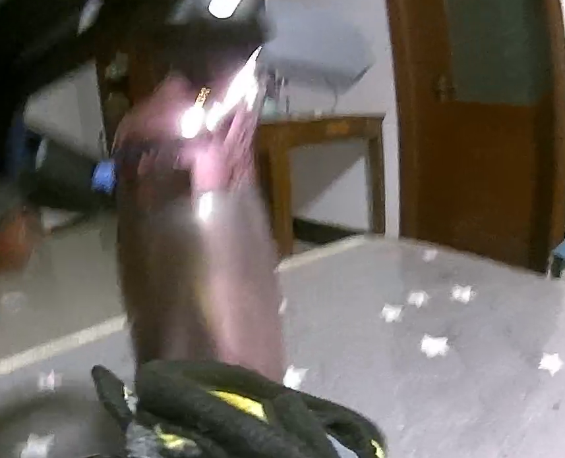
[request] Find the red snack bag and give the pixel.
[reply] I'd need a view that shows the red snack bag, and this one doesn't.
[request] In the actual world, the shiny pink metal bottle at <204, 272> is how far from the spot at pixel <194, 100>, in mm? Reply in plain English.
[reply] The estimated distance from the spot at pixel <194, 100> to the shiny pink metal bottle at <204, 272> is 63 millimeters.
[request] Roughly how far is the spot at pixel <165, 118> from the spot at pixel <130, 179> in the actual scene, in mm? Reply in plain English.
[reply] The distance of the spot at pixel <165, 118> from the spot at pixel <130, 179> is about 25 millimeters.
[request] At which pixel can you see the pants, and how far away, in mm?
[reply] I'd need a view that shows the pants, and this one doesn't.
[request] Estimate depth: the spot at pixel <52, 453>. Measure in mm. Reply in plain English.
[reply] In camera coordinates, the spot at pixel <52, 453> has a depth of 266 millimeters.
